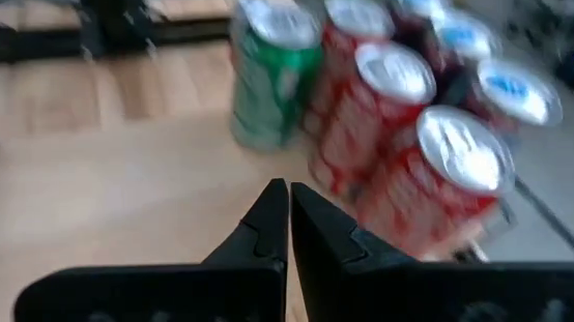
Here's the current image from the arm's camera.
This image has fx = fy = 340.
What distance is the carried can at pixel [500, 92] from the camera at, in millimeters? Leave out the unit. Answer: 211
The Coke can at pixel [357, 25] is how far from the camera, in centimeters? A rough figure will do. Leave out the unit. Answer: 26
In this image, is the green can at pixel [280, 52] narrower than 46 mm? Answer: no
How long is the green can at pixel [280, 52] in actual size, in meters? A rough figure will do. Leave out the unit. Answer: 0.13
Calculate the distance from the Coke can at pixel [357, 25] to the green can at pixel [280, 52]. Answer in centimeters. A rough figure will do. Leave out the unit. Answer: 7
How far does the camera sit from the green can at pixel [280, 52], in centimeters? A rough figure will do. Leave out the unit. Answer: 23
